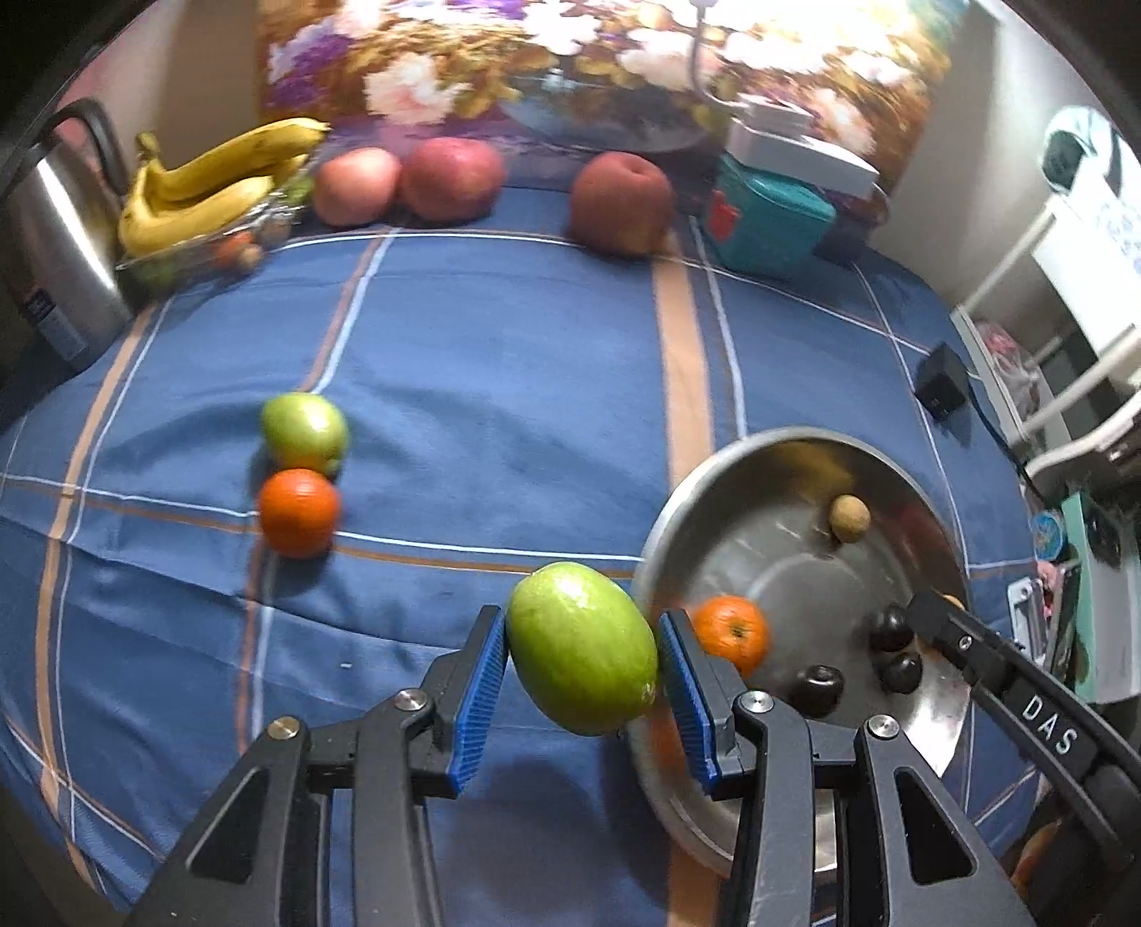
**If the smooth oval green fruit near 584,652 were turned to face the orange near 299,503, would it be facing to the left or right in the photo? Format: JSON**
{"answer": "left"}

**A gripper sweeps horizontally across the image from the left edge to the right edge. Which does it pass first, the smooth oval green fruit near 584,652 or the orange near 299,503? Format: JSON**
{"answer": "the orange"}

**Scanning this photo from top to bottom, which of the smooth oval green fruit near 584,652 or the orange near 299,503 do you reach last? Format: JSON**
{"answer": "the smooth oval green fruit"}

